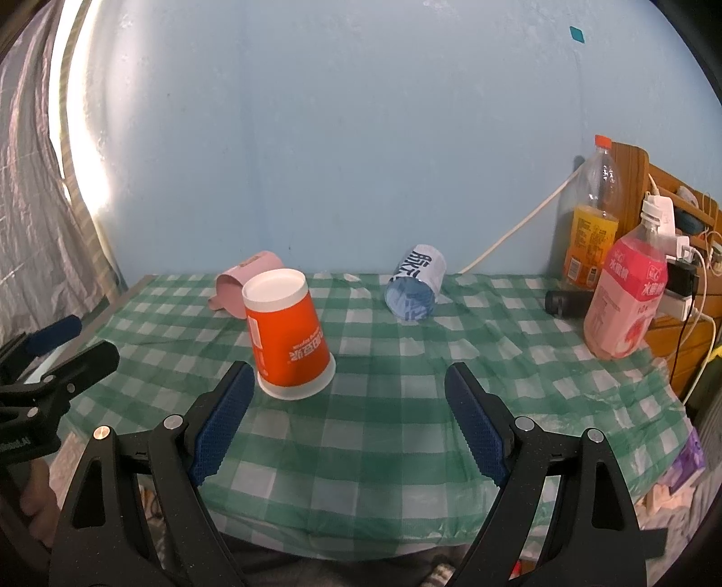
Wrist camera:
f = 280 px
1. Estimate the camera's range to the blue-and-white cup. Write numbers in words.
Thirty-three centimetres.
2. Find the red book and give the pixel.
Not found.
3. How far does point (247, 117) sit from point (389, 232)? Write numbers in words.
Thirty-one centimetres.
